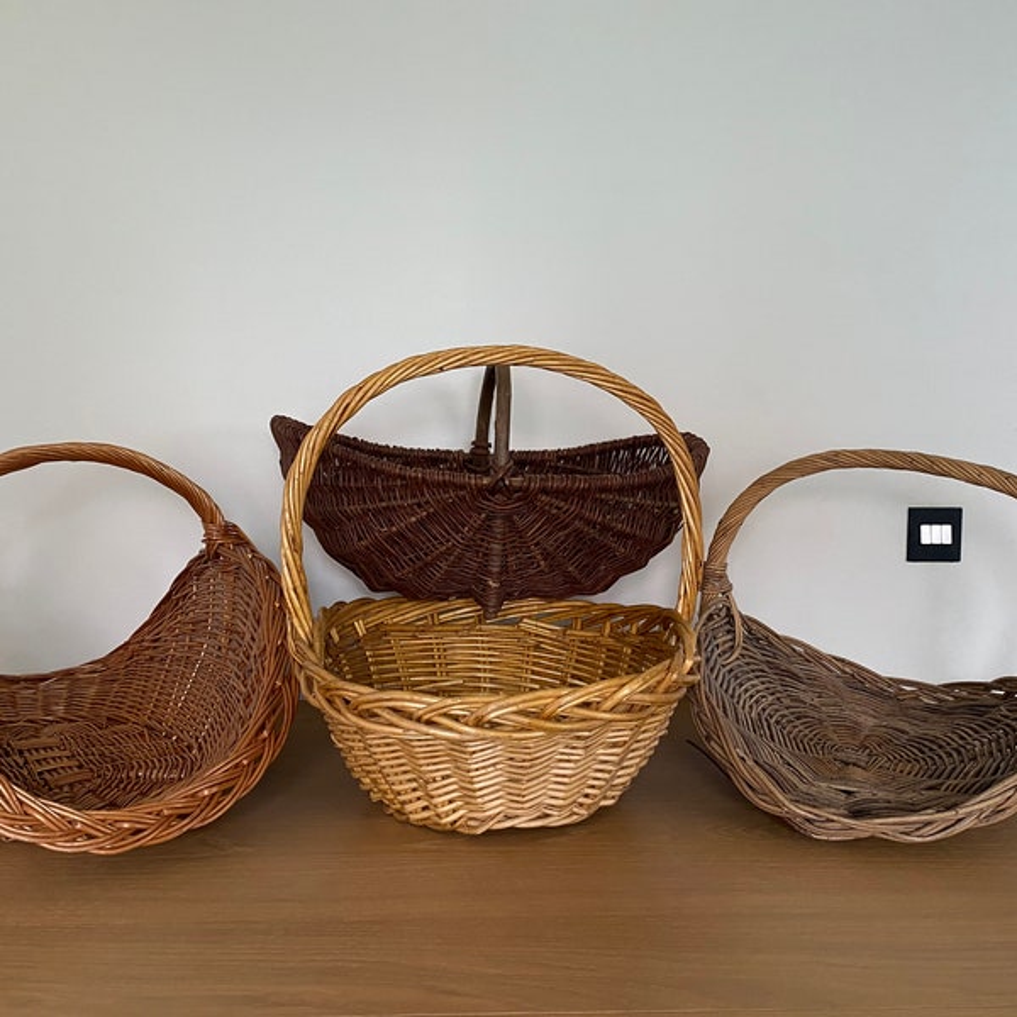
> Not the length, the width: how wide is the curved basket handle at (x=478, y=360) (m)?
0.42
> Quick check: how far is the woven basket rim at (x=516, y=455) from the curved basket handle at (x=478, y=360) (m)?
0.32
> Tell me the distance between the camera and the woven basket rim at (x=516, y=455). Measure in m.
1.85
